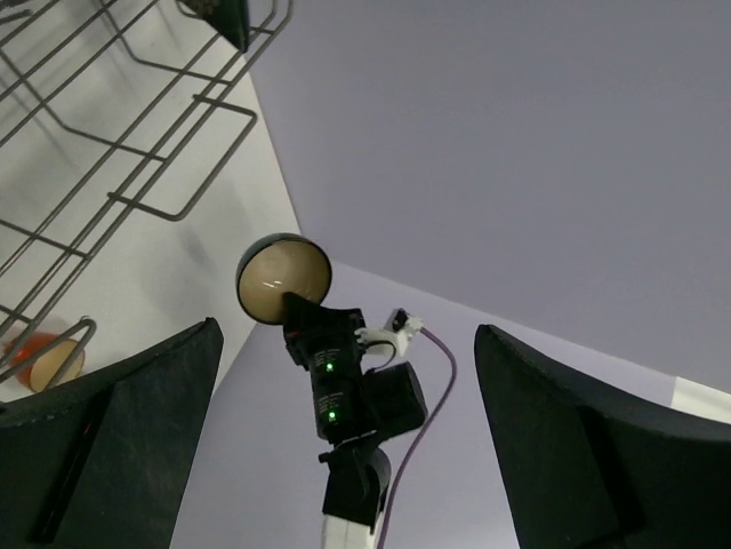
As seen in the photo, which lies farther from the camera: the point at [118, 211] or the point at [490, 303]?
point at [490, 303]
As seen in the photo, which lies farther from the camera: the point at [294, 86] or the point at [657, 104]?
point at [294, 86]
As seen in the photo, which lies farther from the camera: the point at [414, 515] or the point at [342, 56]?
point at [414, 515]
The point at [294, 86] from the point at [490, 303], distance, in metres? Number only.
0.607
